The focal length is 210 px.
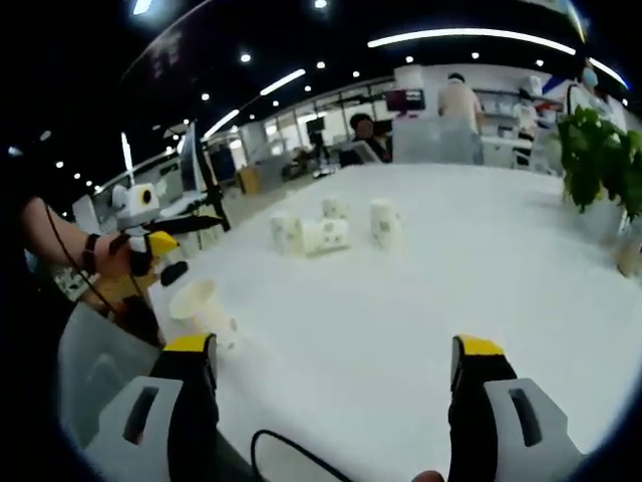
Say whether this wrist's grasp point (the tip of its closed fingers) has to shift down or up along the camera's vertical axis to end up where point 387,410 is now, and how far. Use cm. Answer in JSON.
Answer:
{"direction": "down", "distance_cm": 9.1}

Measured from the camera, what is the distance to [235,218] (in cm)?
386.5

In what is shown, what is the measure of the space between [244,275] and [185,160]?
0.566 m

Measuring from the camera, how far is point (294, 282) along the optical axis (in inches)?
13.51

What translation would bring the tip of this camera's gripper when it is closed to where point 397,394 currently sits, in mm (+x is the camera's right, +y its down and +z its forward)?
(49, 82, 26)

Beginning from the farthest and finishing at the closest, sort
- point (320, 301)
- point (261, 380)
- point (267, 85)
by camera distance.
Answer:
point (267, 85)
point (320, 301)
point (261, 380)

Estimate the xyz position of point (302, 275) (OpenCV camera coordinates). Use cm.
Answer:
(-5.0, 5.3, 35.6)

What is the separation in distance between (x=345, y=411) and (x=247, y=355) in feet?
0.462

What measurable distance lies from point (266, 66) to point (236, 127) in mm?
2266

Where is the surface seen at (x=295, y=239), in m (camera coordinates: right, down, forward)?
(-0.073, -0.009, 0.422)

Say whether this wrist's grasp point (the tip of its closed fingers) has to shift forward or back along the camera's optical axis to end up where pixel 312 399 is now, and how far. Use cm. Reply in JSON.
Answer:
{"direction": "forward", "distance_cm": 3.8}

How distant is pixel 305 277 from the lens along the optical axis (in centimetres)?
34.9

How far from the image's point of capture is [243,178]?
4.981 m

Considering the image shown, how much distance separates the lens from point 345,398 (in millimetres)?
162

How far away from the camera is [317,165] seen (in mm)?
5393

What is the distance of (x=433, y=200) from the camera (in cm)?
52.6

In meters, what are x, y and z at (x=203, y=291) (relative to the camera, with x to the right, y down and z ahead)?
(-0.157, 0.058, 0.221)

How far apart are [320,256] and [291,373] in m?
0.234

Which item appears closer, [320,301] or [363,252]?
[320,301]

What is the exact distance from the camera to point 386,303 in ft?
0.857

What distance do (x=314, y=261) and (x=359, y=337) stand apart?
7.49 inches

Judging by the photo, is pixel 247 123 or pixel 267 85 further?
pixel 247 123

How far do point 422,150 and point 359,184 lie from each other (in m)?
0.481

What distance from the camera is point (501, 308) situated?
193 mm

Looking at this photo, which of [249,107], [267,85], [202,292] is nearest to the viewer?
[202,292]

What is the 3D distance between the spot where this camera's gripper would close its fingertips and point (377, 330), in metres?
0.116

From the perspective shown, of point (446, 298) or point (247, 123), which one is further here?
point (247, 123)
